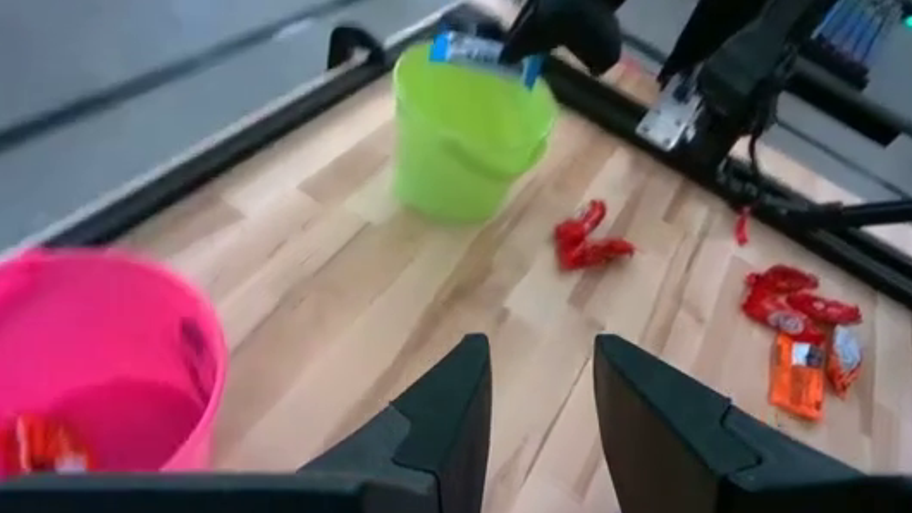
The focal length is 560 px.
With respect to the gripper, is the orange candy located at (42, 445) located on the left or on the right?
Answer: left
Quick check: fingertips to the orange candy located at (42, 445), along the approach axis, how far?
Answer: 15.6 centimeters
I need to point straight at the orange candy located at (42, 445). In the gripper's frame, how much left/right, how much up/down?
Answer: left: 26.2 centimeters, then down: 14.6 centimeters
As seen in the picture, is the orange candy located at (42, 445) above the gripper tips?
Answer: no
